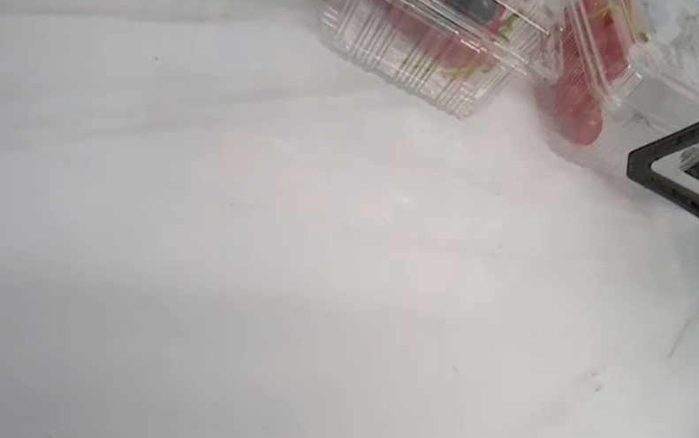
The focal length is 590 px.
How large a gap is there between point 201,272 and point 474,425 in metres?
0.125

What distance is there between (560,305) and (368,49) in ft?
0.525

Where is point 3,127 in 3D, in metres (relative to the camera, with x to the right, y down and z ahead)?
(-0.113, -0.026, 0.237)

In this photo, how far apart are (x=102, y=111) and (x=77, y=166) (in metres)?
0.027

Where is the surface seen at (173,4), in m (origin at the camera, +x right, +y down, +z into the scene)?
(-0.073, -0.085, 0.302)

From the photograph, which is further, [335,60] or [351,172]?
[335,60]

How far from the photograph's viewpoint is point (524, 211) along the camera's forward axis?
1.095 ft

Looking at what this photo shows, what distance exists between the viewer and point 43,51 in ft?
0.854

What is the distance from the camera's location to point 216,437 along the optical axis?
0.205m

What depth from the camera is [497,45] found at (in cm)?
29.9

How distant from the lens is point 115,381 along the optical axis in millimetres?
204

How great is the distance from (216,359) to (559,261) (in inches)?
7.82

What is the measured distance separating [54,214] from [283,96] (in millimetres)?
114

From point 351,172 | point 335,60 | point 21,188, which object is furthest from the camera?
point 335,60

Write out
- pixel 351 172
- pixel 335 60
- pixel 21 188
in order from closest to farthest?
1. pixel 21 188
2. pixel 351 172
3. pixel 335 60

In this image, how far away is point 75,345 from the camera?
206 millimetres

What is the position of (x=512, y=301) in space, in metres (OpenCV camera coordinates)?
(0.085, 0.039, 0.294)

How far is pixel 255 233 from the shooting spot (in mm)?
254

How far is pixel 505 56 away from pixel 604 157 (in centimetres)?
12.6

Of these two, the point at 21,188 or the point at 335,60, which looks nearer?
the point at 21,188

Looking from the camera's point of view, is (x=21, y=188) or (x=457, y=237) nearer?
(x=21, y=188)

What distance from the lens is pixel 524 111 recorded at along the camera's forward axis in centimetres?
38.4

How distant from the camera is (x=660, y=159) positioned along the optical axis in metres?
0.351
